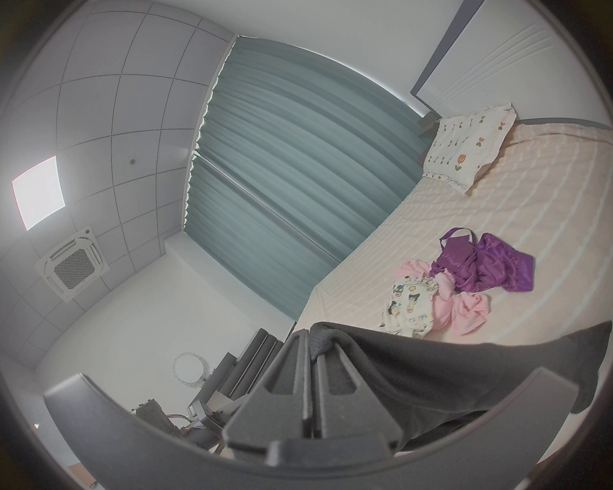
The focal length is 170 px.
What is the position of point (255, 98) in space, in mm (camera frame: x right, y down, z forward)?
(-544, -1582, 1375)

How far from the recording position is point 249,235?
230.6 cm

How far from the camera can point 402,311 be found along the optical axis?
0.393 meters

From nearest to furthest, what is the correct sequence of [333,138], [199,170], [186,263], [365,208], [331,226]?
[333,138], [365,208], [331,226], [199,170], [186,263]

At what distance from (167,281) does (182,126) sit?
2.541 metres

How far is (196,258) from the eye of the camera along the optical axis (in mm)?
2685

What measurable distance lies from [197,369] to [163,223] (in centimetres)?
242.5

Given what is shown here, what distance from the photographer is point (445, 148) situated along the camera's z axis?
2.156ft

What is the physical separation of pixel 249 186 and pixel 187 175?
1249 millimetres

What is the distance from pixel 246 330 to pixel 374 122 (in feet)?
11.219

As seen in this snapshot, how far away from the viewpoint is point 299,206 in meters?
1.843

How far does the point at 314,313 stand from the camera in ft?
4.171

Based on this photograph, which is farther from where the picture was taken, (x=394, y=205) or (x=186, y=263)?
(x=186, y=263)

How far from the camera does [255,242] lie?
2333mm

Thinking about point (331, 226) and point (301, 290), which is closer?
point (331, 226)

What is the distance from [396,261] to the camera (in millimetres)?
734

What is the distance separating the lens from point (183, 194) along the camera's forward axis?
2.336 m

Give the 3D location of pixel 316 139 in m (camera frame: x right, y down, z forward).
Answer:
(0.097, -1.026, 1.439)

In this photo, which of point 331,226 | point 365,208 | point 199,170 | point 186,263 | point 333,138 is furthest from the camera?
point 186,263

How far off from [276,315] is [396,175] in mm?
2785

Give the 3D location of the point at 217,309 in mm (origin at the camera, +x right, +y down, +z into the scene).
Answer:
(-1575, 1157, 2622)

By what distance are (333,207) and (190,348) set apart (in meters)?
2.911

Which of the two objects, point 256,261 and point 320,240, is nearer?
point 320,240
